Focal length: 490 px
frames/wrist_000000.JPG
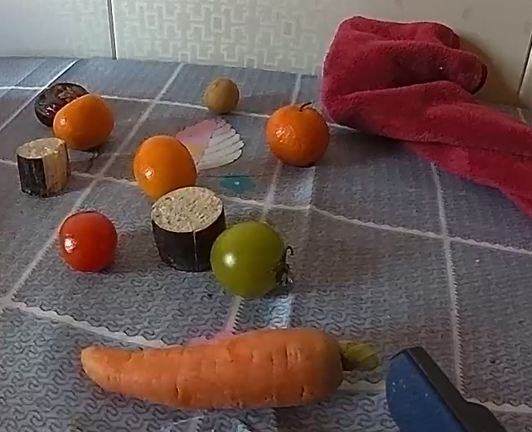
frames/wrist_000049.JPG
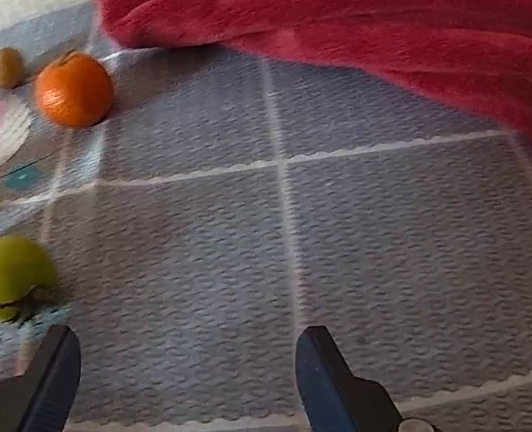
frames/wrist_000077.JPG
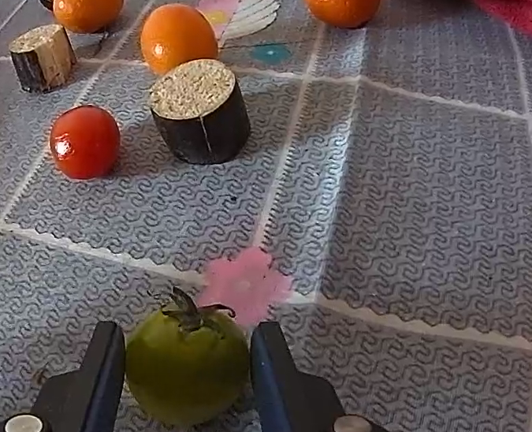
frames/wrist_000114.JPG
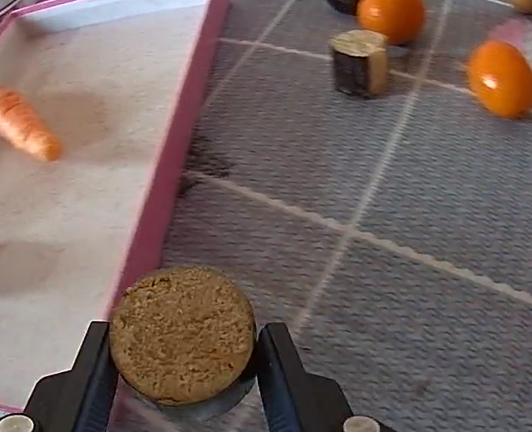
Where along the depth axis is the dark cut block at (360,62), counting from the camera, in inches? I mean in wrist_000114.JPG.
9.0
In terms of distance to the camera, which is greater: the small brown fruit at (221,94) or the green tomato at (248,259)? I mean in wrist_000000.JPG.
small brown fruit
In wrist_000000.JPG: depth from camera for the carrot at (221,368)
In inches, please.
6.4
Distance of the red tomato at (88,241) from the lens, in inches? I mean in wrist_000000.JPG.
8.3
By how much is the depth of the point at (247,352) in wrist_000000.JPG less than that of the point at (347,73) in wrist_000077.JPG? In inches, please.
1.7
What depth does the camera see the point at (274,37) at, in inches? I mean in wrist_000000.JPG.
16.0
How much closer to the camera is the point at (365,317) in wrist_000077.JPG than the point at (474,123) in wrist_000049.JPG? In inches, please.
2.2
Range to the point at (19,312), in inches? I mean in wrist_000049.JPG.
6.0
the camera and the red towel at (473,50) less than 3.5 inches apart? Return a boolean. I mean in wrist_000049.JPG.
false
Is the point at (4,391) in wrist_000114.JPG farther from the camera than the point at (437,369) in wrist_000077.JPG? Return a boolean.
true
